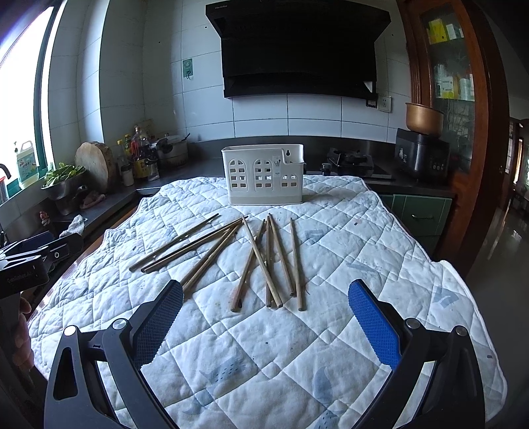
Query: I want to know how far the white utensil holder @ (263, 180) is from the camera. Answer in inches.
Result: It's about 18.8 in away.
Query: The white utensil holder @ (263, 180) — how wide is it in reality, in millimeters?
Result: Just about 185 mm.
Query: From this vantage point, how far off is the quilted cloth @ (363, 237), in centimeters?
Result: Somewhere near 36.4 cm.
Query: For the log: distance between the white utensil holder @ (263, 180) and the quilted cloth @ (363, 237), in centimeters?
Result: I get 26.1 cm.
